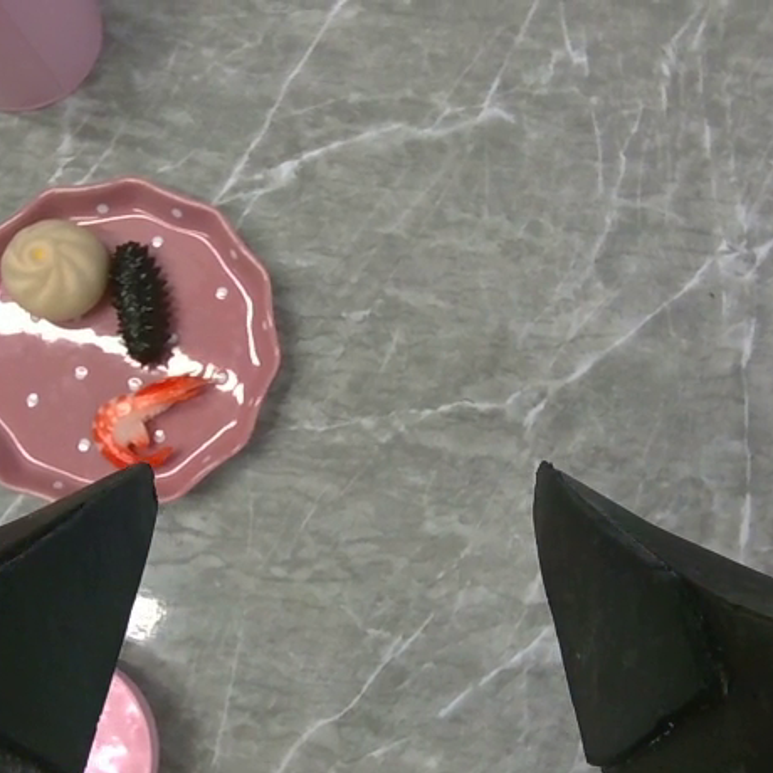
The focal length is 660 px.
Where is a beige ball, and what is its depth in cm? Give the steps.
Pixel: (54, 264)
Edge pixels: (33, 312), (77, 225)
Span in pixels = √((77 − 33)² + (312 − 225)²) = 97 px
Real span ≈ 5.5 cm
Depth = focal length × real span ÷ span in pixels = 660 × 5.5 ÷ 97 = 37.4 cm
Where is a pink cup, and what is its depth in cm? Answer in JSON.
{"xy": [17, 54], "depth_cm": 37.4}
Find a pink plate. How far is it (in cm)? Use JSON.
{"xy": [27, 382], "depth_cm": 38.8}
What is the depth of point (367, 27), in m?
0.432
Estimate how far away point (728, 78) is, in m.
0.433
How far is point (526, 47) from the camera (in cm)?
43.3
